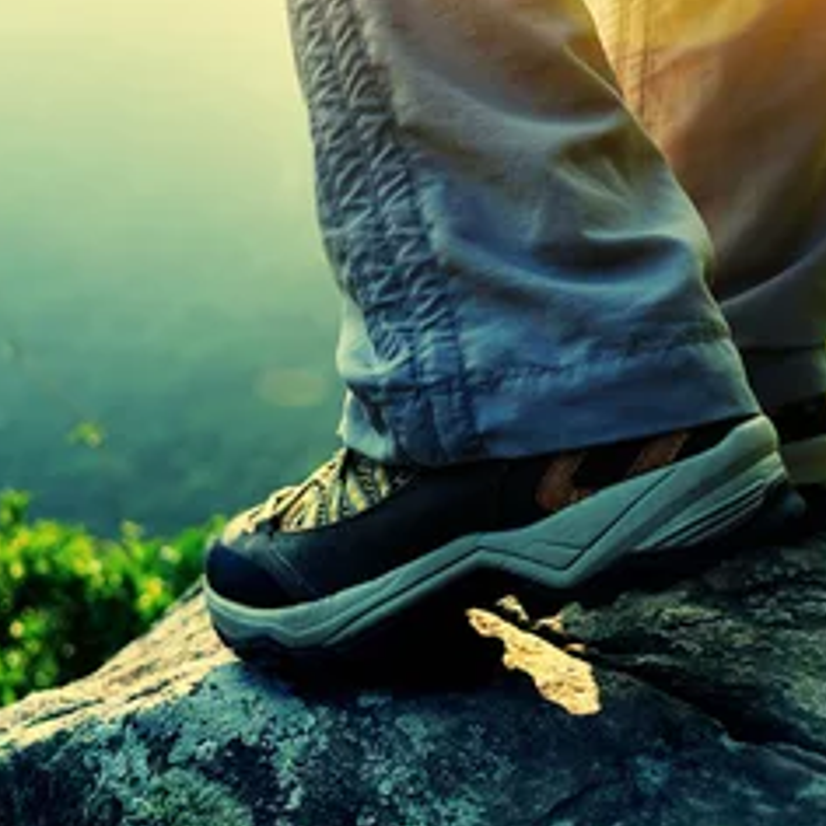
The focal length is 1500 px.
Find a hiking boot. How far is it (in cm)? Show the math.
Location: (481, 537)
Opposite edges: (208, 593), (782, 474)
Size in the image = √((782 - 208)² + (593 - 474)²) = 586 px
Real size ≈ 27.8 cm
Distance from the camera = focal length × real size / size in the image = 1500 × 27.8 / 586 = 71.2 cm
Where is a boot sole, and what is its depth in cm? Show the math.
Location: (537, 558)
Opposite edges: (236, 649), (789, 481)
Size in the image = √((789 - 236)² + (649 - 481)²) = 578 px
Real size ≈ 26.5 cm
Distance from the camera = focal length × real size / size in the image = 1500 × 26.5 / 578 = 68.8 cm
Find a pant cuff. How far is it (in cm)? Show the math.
Location: (554, 407)
Opposite edges: (341, 439), (743, 376)
Size in the image = √((743 - 341)² + (439 - 376)²) = 407 px
Real size ≈ 18.8 cm
Distance from the camera = focal length × real size / size in the image = 1500 × 18.8 / 407 = 69.3 cm
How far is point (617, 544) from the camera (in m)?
0.678
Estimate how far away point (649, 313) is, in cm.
69.2
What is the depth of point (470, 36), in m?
0.735
